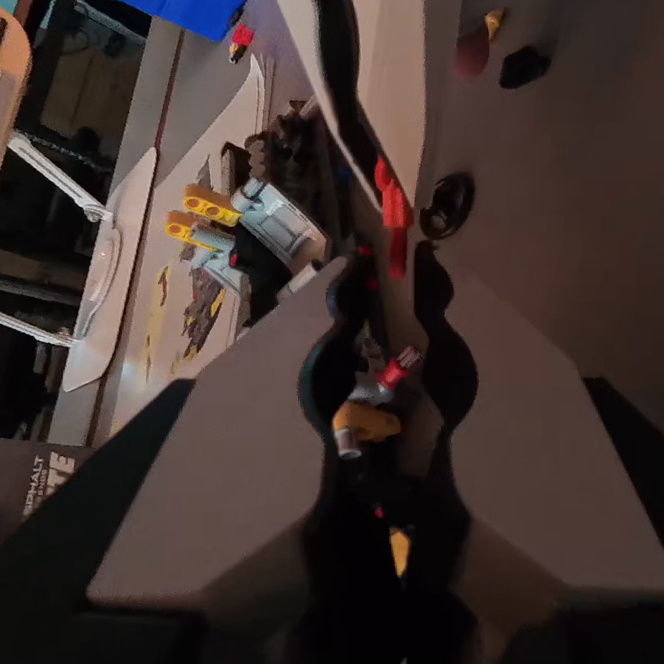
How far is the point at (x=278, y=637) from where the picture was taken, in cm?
7.7cm.
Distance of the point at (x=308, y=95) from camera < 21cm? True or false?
False.
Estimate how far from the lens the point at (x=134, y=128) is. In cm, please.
68.4cm.
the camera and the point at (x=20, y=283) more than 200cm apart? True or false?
False.
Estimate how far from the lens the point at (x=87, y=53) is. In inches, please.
157.1in.
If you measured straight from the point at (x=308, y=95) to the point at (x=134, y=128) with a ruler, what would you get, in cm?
43.4cm.
